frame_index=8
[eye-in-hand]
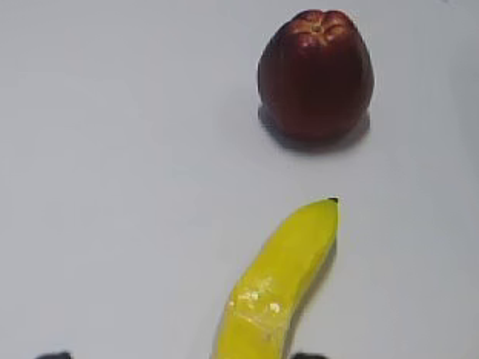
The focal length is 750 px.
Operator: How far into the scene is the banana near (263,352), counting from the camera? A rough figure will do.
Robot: 38 cm, roughly.
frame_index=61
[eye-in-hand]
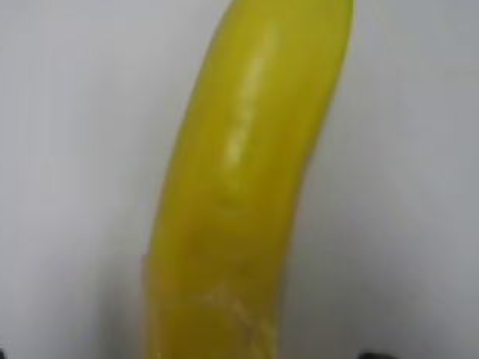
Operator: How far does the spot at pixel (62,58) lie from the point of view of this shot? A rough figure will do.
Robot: Somewhere near 21 cm.
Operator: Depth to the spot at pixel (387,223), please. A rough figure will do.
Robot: Maybe 22 cm.
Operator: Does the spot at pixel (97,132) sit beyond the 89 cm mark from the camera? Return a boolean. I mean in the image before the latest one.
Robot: false
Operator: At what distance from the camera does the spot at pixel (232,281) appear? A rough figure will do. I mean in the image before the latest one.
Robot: 43 cm, roughly.
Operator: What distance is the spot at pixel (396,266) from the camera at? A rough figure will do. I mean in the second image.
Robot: It's 22 cm away.
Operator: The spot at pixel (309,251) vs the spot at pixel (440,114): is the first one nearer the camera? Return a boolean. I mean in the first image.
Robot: true
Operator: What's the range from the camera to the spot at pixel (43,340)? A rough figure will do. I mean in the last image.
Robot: Approximately 21 cm.
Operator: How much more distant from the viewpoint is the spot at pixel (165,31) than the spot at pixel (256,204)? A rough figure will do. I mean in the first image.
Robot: My estimate is 13 cm.
